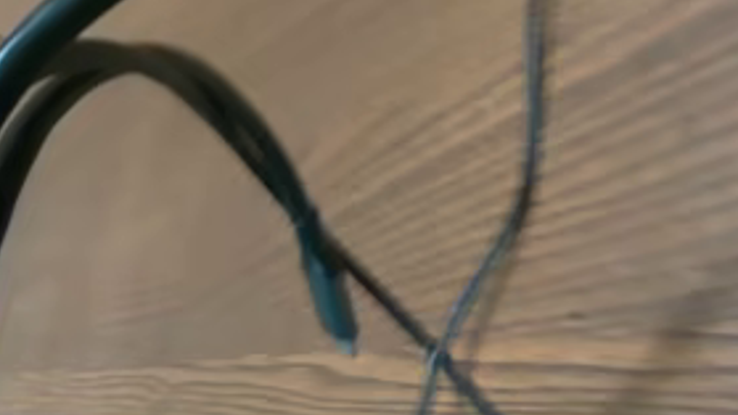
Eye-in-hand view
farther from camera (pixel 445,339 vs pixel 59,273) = pixel 59,273
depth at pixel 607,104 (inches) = 12.3
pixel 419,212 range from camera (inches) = 15.2
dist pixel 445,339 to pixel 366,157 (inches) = 4.7
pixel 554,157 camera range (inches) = 12.9
